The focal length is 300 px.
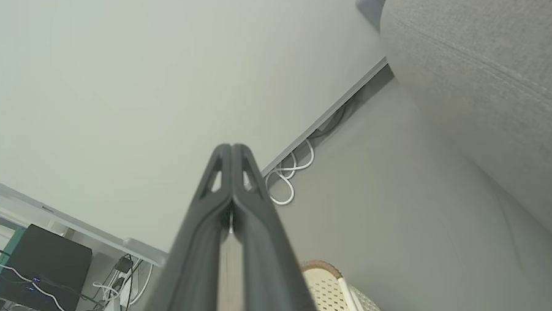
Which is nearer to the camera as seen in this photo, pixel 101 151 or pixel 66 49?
pixel 66 49

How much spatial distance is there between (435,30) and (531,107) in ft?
0.410

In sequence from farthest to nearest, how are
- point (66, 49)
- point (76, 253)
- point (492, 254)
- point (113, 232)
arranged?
point (76, 253)
point (113, 232)
point (66, 49)
point (492, 254)

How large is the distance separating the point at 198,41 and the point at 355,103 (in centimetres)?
46.5

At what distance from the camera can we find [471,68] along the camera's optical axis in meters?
0.262

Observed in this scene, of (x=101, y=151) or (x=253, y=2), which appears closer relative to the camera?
(x=253, y=2)

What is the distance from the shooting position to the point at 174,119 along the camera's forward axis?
2.364ft

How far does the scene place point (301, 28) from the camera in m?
0.665

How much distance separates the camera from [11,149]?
667 millimetres

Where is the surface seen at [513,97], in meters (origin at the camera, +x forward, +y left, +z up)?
(0.228, -0.167, 0.041)

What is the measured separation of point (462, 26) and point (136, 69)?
0.601 meters

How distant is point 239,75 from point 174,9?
0.202m

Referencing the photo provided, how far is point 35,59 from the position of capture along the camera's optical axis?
0.565 meters

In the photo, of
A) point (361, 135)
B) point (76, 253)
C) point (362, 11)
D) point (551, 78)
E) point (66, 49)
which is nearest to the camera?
point (551, 78)

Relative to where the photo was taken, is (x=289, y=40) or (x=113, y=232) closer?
(x=289, y=40)

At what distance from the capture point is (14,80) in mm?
578

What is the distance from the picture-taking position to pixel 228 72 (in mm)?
682

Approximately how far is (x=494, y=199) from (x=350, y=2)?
1.521 ft

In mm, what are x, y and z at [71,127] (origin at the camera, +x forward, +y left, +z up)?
(672, 504, 66)

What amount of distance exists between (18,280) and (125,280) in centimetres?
75.6

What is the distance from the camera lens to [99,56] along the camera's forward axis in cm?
59.4

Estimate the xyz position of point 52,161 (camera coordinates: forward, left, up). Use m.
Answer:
(0.711, 0.584, -0.017)

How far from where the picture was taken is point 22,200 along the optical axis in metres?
0.758
